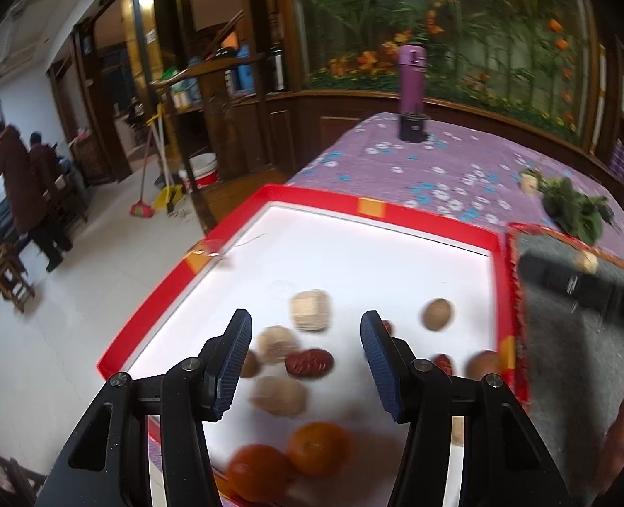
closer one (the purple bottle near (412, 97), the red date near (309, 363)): the red date
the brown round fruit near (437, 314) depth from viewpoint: 15.7 cm
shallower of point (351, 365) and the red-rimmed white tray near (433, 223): point (351, 365)
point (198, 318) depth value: 19.0 cm
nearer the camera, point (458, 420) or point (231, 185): point (458, 420)
